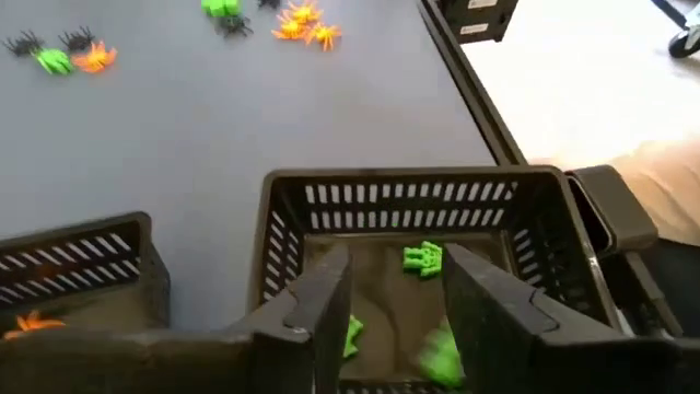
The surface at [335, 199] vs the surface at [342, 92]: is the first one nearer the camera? Yes.
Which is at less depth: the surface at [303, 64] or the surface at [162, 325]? Depth-wise, of the surface at [303, 64] and the surface at [162, 325], the nearer is the surface at [162, 325].
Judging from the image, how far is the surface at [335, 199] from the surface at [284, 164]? The Euclidean distance from the surface at [335, 199] to the surface at [284, 164] measures 0.056 m.
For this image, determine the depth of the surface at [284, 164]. The camera sees the surface at [284, 164] at a depth of 0.253 m.
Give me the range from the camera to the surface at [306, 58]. The surface at [306, 58] appears at a camera distance of 0.308 m.
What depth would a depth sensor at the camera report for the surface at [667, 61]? In camera coordinates, the surface at [667, 61] has a depth of 1.328 m.
